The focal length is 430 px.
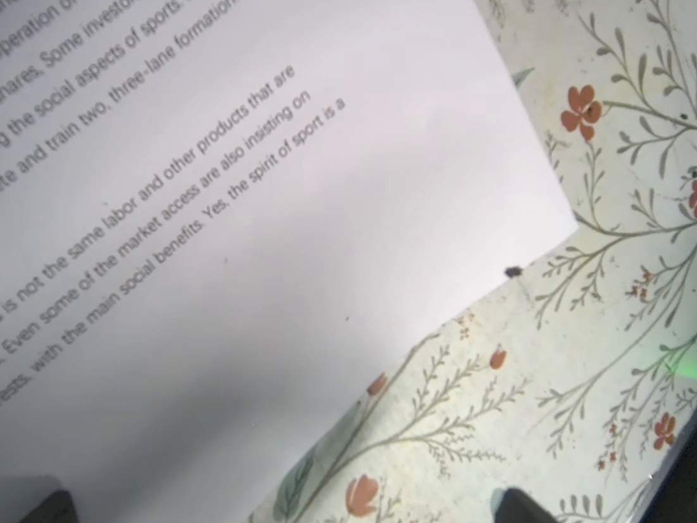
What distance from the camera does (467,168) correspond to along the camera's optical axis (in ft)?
0.464

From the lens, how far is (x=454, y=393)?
142 millimetres

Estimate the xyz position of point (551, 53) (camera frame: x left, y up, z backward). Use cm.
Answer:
(-6.6, 6.5, -15.8)

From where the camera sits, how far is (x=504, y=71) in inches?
5.81

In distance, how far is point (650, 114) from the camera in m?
0.185

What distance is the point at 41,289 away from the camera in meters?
0.083

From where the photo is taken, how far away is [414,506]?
136 mm

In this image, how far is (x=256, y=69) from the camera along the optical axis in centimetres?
10.6

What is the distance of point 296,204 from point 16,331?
71mm

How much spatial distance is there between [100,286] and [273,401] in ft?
0.168

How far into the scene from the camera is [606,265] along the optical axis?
176 millimetres

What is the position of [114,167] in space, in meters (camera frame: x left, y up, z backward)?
(0.053, 0.020, -0.090)

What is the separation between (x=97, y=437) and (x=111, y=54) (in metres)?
0.081

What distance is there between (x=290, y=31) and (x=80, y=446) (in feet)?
0.352

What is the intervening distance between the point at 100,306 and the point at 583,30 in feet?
0.583

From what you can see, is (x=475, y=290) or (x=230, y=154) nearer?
(x=230, y=154)

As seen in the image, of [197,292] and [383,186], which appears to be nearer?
[197,292]

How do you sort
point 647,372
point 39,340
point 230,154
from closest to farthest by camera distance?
point 39,340 < point 230,154 < point 647,372

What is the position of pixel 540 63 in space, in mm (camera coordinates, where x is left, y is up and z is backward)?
(-62, 62, -155)

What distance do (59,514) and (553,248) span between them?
0.533 feet

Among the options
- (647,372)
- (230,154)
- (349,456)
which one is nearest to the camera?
(230,154)

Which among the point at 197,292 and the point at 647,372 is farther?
the point at 647,372

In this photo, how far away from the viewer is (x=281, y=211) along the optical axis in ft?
0.363
